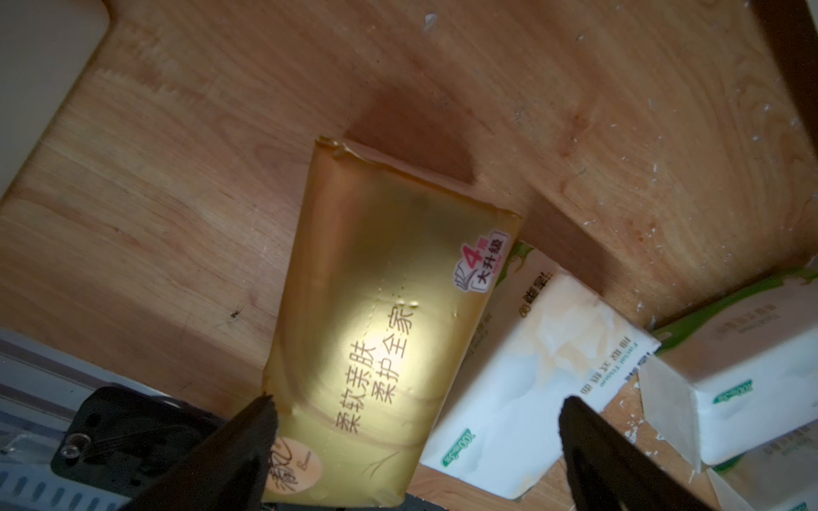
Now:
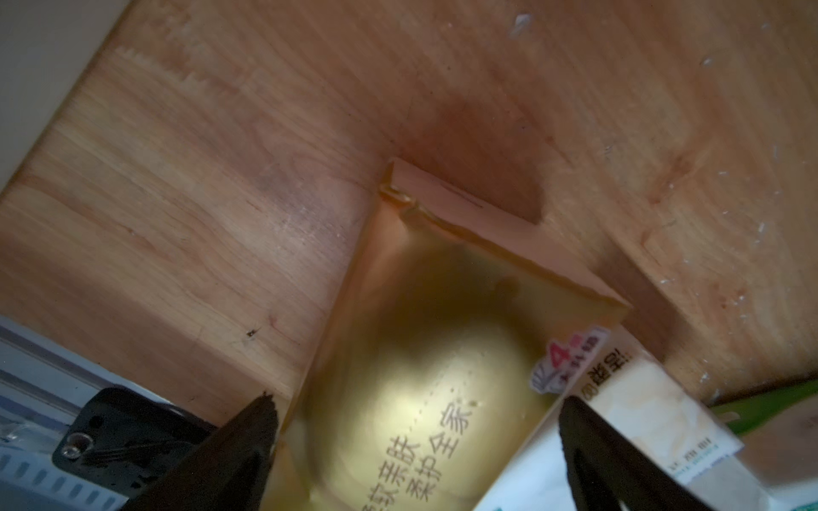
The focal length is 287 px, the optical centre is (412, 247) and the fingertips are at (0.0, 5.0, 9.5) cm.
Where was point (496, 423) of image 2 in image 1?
[435, 321]
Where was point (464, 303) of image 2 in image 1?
[390, 220]
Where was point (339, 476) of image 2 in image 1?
[314, 387]
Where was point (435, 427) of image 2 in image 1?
[385, 330]
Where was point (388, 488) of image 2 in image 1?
[356, 392]
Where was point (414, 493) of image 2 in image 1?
[379, 396]
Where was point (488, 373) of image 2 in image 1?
[419, 277]
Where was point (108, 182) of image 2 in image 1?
[94, 187]
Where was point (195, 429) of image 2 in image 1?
[190, 417]
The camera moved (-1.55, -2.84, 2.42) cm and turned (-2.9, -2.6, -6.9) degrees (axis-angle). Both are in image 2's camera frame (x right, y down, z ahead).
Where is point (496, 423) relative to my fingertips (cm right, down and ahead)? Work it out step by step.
In image 1: (435, 321)
Lens distortion: small
Corrected for the turn = (435, 321) rotated by (2.9, 2.6, 6.9) degrees = (440, 309)
Disparity in y = 309 − 423 = -114 px
Pixels from centre = 309 − 247 = 62 px
Depth = (focal length × move down − pixels from centre × move ahead) ÷ disparity = (287 × (-2.84) − 62 × 2.42) ÷ (-114) = (-815.08 − 150.04) ÷ (-114) = -965.12 ÷ (-114) = 8.5 cm
Right of the camera ≈ 2.5 cm
Down from the camera ≈ 4.9 cm
Offset = (right, down, depth) − fingertips = (2.5, 4.9, 8.5) − (0.0, 5.0, 9.5) = (2.5, -0.1, -1.0) cm
Between the fingers? maybe
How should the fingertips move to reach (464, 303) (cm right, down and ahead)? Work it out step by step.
In image 1: (390, 220)
Lens distortion: small
Corrected for the turn = (390, 220) rotated by (2.9, 2.6, 6.9) degrees = (407, 204)
Disparity in y = 204 − 303 = -99 px
Pixels from centre = 204 − 247 = -43 px
Depth = (focal length × move down − pixels from centre × move ahead) ÷ disparity = (287 × (-2.84) − (-43) × 2.42) ÷ (-99) = (-815.08 − (-104.06)) ÷ (-99) = -711.02 ÷ (-99) = 7.2 cm
Right of the camera = (x − centre x) × depth ÷ focal length = (464 − 412) × 7.2 ÷ 287 = 1.3 cm
Down from the camera = (y − centre y) × depth ÷ focal length = (303 − 247) × 7.2 ÷ 287 = 1.4 cm
Offset = (right, down, depth) − fingertips = (1.3, 1.4, 7.2) − (0.0, 5.0, 9.5) = (1.3, -3.6, -2.3) cm
Between the fingers? no
